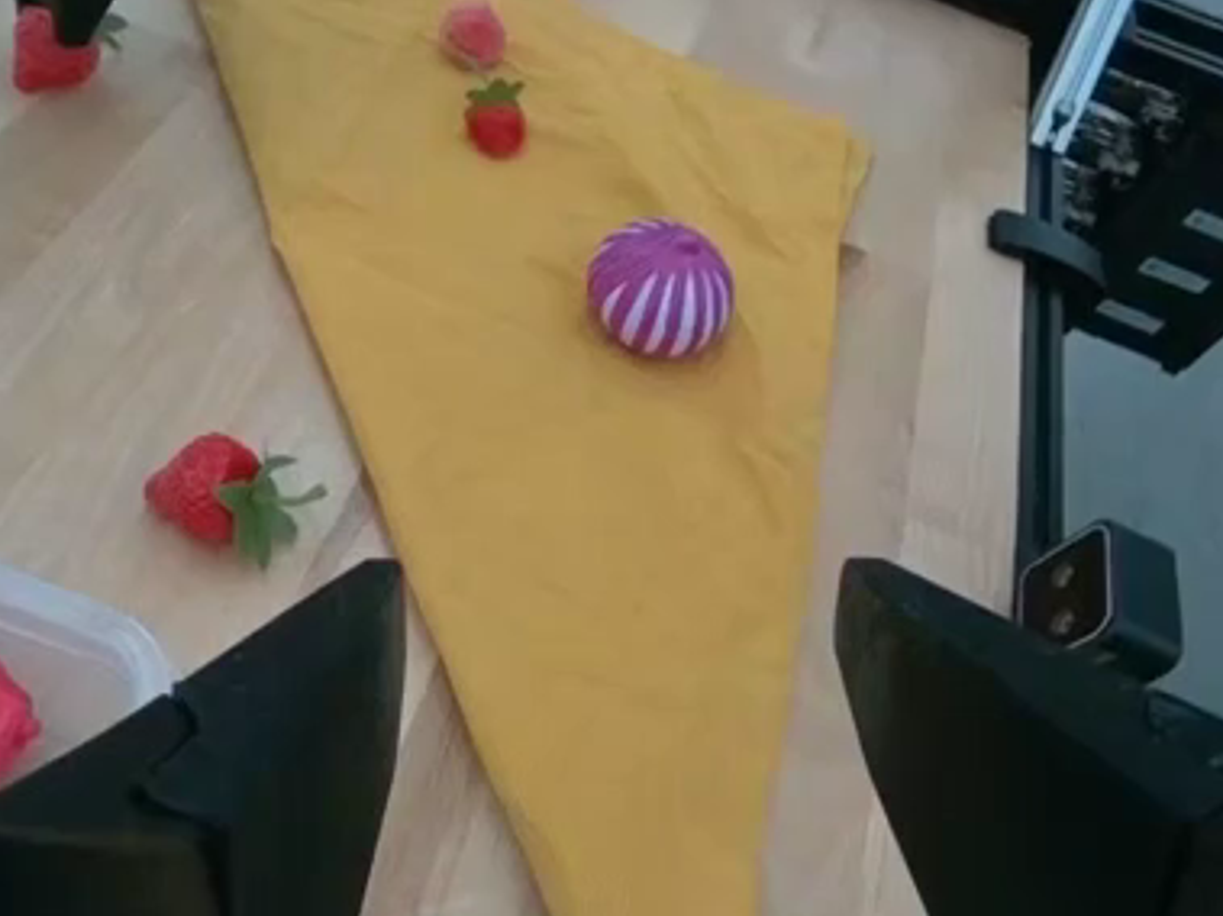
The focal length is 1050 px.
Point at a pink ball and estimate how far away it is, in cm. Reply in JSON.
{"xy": [663, 291], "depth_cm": 37.6}
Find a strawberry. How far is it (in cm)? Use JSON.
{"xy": [211, 488], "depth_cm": 30.5}
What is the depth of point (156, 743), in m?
0.067
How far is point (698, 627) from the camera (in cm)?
33.7
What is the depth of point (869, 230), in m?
0.484
